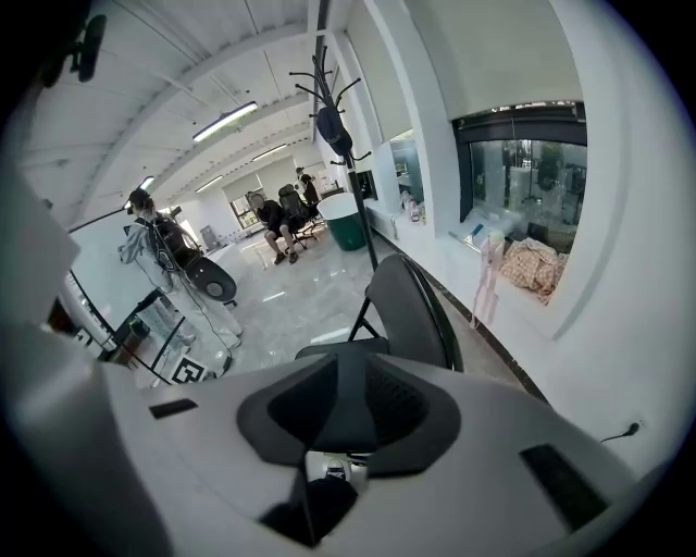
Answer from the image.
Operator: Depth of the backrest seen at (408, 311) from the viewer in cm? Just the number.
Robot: 26
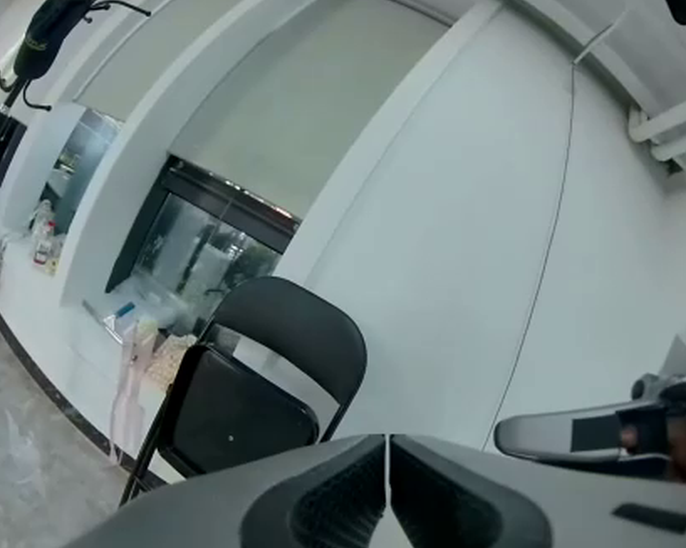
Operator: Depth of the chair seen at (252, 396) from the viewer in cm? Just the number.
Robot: 58
